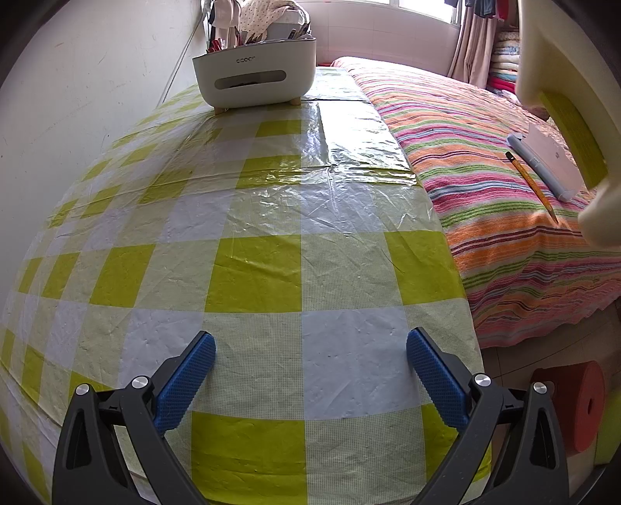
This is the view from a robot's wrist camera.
Who is nearer to the camera, the spot at (x=511, y=274) or the spot at (x=263, y=380)?

spot at (x=263, y=380)

What's the depth of the spot at (x=118, y=190) in this frame? (in centimetres) Number only.

21.5

Not the pixel distance, the real one: how far is the spot at (x=341, y=180) from the spot at (x=511, y=274)? (in centimetres) Number only.

20.1

Camera distance of the spot at (x=195, y=424)? (in centimetres) Number only.

8.9

Is distance camera to the spot at (x=342, y=399) smaller than 7 centimetres? Reply YES or NO.

NO

Between the spot at (x=261, y=410) and the spot at (x=341, y=180), which is nearer the lens?

spot at (x=261, y=410)

What's the 3D distance the spot at (x=342, y=399) to the spot at (x=263, y=380)? (in centimetres) Number only.

3.9

